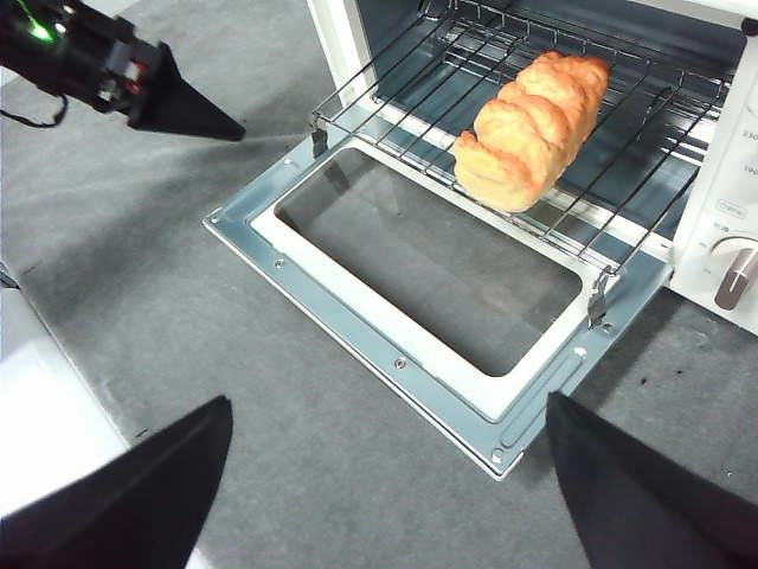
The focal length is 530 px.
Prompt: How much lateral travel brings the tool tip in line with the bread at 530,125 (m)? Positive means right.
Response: +0.082

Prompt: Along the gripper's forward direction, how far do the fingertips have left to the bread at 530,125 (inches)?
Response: 8.7

